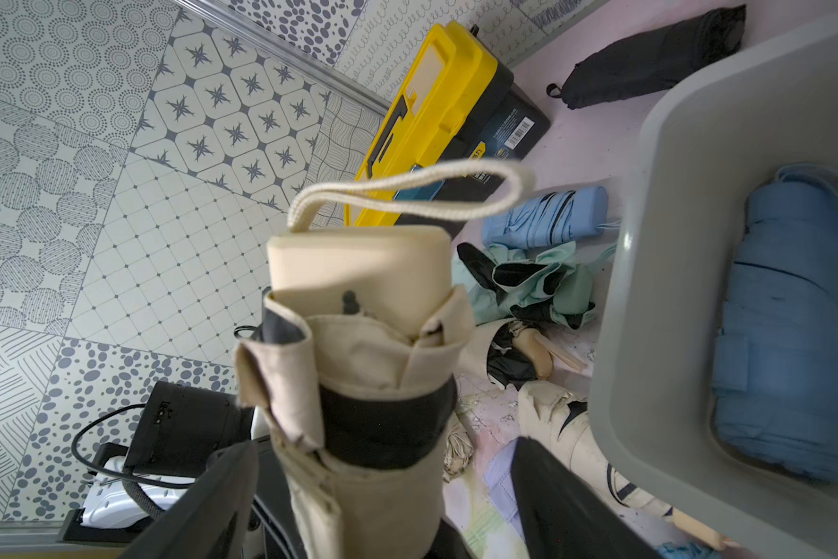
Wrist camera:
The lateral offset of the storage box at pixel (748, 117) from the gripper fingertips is 22.1 centimetres right.
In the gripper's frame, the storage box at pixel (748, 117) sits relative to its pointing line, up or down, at 8.3 centimetres up.
